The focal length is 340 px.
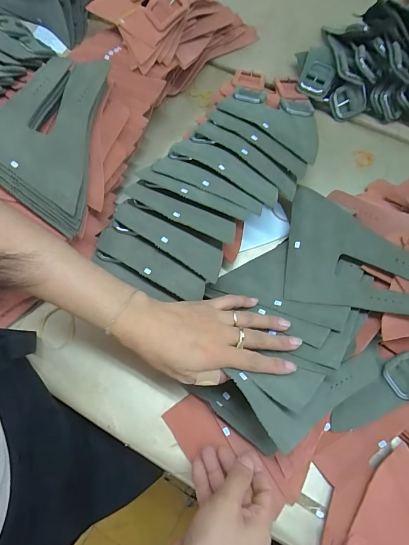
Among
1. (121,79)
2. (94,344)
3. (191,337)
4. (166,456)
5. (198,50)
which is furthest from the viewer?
(198,50)

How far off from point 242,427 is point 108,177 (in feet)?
1.115

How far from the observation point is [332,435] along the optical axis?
1.208ft

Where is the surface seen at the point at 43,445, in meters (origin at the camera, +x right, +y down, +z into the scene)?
(-0.166, 0.179, 0.353)

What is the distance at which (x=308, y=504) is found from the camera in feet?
1.154

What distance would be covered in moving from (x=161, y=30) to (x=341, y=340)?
18.00 inches

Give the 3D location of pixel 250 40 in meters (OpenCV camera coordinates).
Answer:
(0.076, -0.383, 0.562)

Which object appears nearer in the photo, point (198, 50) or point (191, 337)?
point (191, 337)

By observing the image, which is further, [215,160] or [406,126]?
[406,126]

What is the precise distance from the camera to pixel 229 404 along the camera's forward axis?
0.363m

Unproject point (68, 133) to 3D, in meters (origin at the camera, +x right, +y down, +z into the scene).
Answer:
(-0.159, -0.163, 0.400)

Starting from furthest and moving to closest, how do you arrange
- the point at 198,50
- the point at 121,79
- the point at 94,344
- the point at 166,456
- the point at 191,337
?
the point at 198,50 > the point at 121,79 > the point at 94,344 > the point at 166,456 > the point at 191,337

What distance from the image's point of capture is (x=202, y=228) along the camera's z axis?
0.386 m

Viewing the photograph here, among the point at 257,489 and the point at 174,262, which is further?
the point at 174,262

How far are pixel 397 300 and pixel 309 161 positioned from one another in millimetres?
192

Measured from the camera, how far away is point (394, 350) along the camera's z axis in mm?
380

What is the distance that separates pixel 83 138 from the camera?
0.400 m

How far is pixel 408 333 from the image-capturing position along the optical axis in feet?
1.176

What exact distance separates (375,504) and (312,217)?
31.1cm

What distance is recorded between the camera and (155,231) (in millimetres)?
404

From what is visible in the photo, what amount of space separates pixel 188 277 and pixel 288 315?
0.121 m

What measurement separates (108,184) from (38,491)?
0.351 metres

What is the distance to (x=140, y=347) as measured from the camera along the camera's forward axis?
31.5 cm
